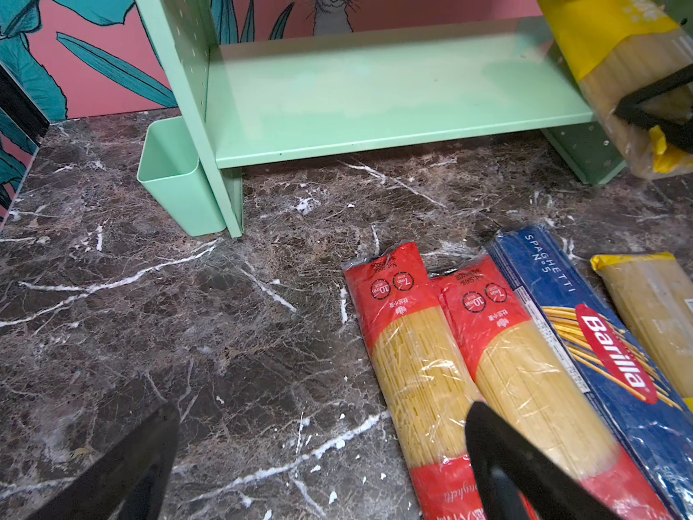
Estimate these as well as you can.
In the comparison between the little green cup at pixel (178, 180) and the point at (242, 66), the closer to the camera is the little green cup at pixel (178, 180).
The straight-line distance between the point at (386, 338) and the point at (490, 114) is 0.23 m.
The camera depth at the point at (403, 67) is 0.34 m.
